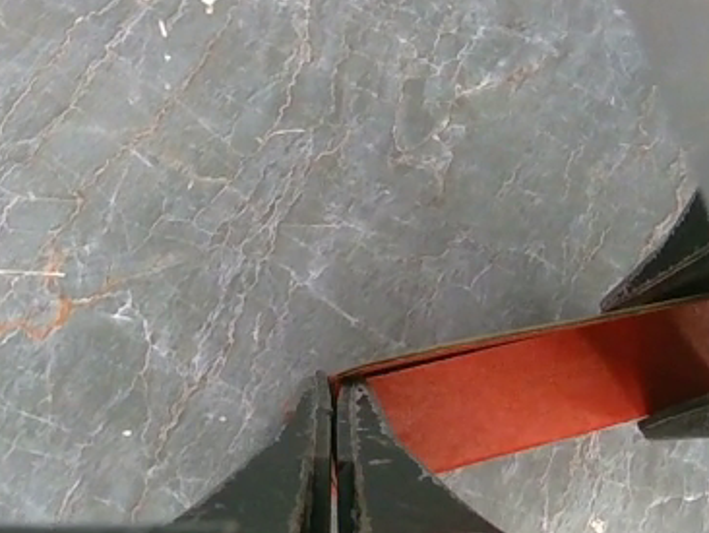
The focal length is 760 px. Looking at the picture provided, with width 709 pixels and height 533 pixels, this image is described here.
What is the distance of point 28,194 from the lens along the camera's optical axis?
25.6cm

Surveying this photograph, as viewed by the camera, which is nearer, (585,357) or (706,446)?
(585,357)

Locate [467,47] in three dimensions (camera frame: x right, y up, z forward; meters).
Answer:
(0.044, 0.084, 0.297)

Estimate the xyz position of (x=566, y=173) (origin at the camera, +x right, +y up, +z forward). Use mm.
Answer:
(78, 34, 280)

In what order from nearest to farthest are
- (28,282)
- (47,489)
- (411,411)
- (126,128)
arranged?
(411,411)
(47,489)
(28,282)
(126,128)

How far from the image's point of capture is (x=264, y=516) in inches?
3.23

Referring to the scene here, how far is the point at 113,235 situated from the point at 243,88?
73 mm

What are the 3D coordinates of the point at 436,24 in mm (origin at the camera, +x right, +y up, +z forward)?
(32, 94, 300)

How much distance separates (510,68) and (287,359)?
14.3 centimetres

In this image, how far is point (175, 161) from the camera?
0.266m

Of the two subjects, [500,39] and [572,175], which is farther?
[500,39]

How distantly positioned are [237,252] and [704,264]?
0.152m

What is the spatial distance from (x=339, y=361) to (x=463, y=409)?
0.090 meters

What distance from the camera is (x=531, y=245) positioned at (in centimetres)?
26.8

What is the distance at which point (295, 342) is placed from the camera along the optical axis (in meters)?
0.246

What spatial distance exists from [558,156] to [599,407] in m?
0.137

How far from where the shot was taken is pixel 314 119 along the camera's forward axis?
0.278 m

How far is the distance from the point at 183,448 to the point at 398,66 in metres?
0.160

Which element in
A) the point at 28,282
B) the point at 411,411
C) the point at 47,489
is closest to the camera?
the point at 411,411

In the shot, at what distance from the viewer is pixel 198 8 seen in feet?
0.956

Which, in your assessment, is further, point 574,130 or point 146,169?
point 574,130

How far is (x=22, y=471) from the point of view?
0.729ft

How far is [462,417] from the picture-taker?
0.159m
